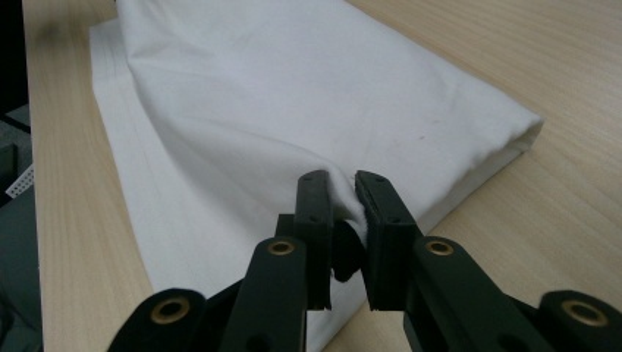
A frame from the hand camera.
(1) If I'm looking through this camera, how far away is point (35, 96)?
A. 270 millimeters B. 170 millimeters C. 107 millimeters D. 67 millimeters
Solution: A
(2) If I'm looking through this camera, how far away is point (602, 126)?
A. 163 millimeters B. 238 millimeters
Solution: A
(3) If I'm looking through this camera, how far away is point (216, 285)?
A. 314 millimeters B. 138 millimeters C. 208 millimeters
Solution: B
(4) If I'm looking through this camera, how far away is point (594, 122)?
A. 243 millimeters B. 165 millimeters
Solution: B
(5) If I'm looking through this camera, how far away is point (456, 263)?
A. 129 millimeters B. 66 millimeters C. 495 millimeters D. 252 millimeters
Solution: B
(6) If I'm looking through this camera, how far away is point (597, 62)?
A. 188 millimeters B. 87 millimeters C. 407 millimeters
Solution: A
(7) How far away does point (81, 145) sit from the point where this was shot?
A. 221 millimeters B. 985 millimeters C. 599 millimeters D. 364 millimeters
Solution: A
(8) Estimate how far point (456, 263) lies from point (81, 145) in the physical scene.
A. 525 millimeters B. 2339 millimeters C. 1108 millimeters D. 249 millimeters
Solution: D
